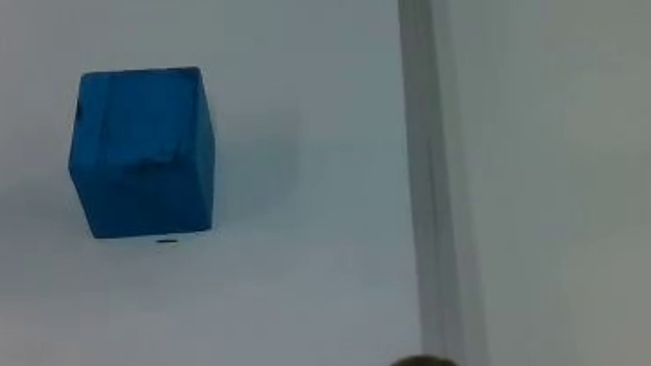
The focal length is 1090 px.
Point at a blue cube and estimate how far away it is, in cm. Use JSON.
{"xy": [142, 151], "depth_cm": 41.9}
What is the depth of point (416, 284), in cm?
43.7
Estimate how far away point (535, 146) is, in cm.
48.7
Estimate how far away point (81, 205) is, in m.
0.465
